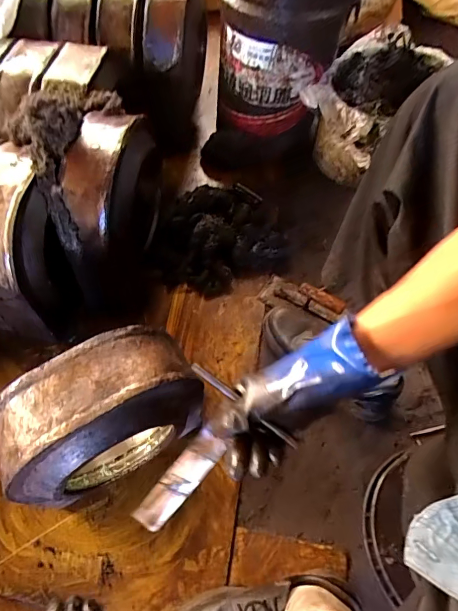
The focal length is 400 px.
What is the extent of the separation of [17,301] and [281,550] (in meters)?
0.602

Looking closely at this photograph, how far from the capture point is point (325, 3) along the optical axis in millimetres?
877

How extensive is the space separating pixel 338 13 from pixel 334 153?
0.271 meters

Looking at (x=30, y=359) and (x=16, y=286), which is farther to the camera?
(x=30, y=359)

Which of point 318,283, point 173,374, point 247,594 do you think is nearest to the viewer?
point 173,374

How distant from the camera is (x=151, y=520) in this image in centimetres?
49.7

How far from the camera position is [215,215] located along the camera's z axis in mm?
910

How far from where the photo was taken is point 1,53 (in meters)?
0.782

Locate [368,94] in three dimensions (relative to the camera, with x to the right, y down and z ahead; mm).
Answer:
(304, -472, 1029)

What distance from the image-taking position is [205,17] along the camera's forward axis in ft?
3.649

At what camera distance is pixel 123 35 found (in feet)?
3.053

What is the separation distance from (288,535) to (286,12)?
0.970m

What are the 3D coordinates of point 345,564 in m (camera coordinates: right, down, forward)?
(0.177, 0.410, 0.613)

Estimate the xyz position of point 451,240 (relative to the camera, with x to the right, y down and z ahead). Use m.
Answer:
(0.193, -0.053, 0.398)

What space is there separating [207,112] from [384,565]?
1155 mm

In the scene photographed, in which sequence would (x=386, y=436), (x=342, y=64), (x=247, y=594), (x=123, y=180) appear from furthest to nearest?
(x=342, y=64)
(x=386, y=436)
(x=123, y=180)
(x=247, y=594)

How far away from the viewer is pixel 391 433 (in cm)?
74.7

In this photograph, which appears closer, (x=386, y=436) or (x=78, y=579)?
(x=78, y=579)

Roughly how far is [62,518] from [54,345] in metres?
0.334

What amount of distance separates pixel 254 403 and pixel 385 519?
0.298 meters

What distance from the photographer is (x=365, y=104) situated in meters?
1.004

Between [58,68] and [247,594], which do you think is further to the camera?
[58,68]

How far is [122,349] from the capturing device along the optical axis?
45.8 centimetres
